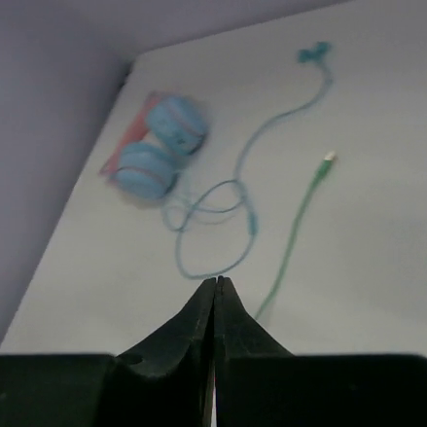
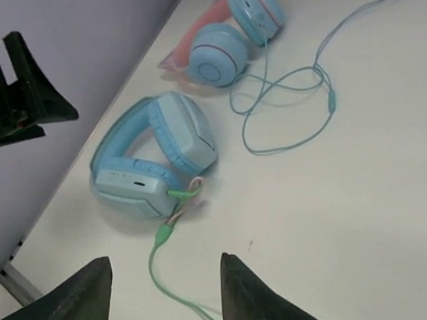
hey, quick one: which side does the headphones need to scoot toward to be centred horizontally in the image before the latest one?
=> Right
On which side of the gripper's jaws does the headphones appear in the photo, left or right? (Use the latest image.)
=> Left
